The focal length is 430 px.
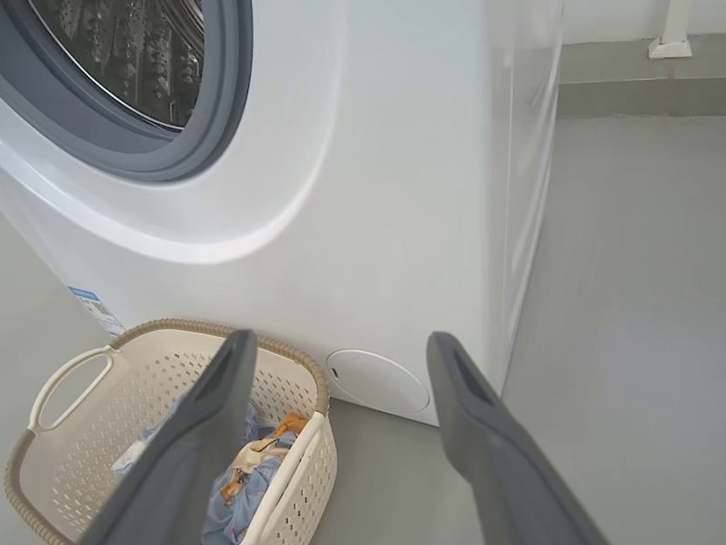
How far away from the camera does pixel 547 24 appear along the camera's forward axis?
1.319 ft

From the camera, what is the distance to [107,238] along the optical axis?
45.8 cm

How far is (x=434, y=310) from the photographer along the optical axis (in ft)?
1.11

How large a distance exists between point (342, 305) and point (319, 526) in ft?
0.78

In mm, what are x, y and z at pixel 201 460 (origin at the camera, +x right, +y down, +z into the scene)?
(-29, 33, 72)

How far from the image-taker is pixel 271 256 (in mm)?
367

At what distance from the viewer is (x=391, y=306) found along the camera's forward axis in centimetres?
35.3

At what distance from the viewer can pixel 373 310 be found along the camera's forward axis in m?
0.36

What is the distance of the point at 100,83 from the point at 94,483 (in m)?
0.44

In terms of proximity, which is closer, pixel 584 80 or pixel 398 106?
pixel 398 106

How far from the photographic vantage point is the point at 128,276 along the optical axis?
50.0 cm

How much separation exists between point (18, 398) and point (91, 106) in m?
0.51

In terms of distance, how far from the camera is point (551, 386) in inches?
19.75

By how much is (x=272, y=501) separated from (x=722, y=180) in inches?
32.83

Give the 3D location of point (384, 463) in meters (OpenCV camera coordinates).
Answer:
(0.023, 0.211, 0.461)

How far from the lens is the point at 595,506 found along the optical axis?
39.4 centimetres

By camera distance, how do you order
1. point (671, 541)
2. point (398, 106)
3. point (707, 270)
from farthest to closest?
1. point (707, 270)
2. point (671, 541)
3. point (398, 106)

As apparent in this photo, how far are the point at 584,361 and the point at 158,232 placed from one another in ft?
1.65

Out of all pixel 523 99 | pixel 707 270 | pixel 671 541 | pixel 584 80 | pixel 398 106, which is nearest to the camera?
pixel 398 106

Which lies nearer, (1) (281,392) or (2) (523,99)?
(2) (523,99)

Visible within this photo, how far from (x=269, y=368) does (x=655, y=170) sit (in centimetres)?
73.8

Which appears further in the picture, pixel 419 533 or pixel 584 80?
pixel 584 80

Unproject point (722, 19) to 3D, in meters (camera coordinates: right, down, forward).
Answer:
(0.772, -0.543, 0.987)
